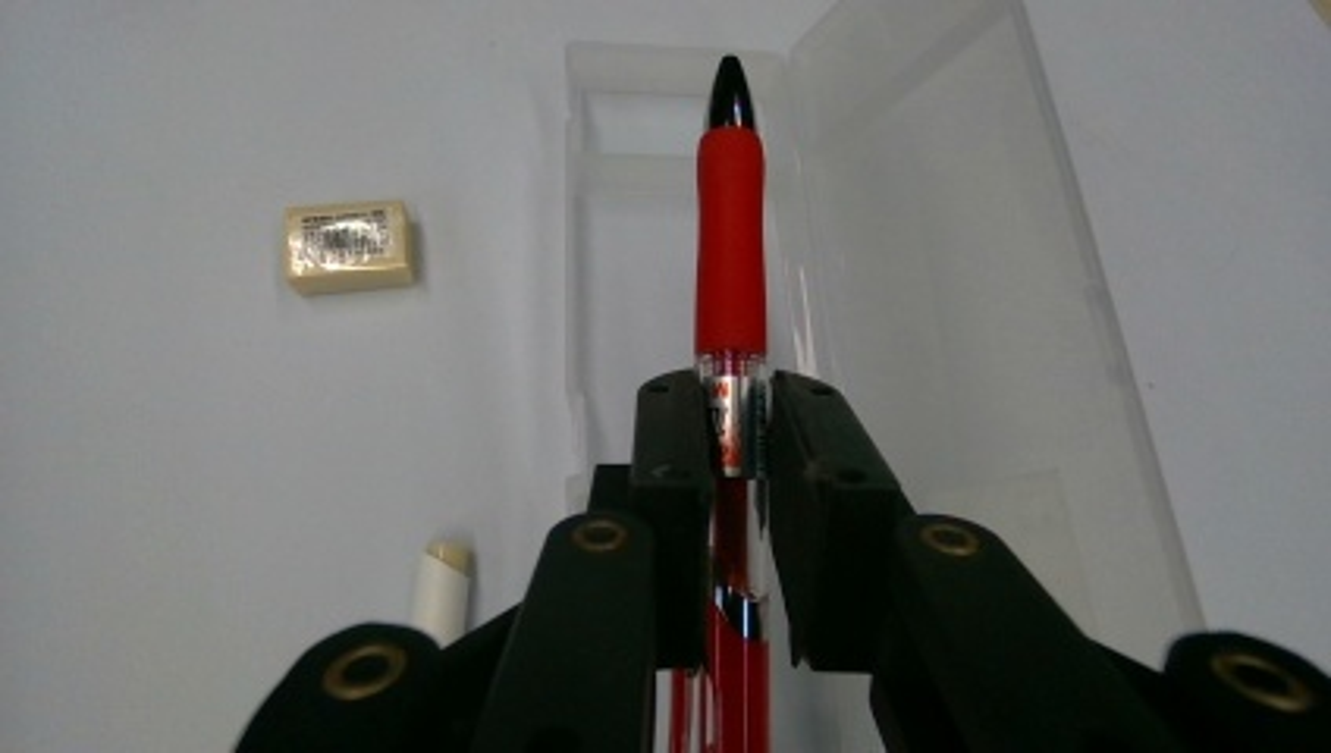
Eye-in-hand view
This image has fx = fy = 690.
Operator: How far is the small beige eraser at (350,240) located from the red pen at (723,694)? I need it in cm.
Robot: 16.2 centimeters
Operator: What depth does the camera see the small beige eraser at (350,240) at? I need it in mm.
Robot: 190 millimeters
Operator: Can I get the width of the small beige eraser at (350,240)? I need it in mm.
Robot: 33 millimeters
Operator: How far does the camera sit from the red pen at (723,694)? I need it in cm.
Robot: 8.3 centimeters
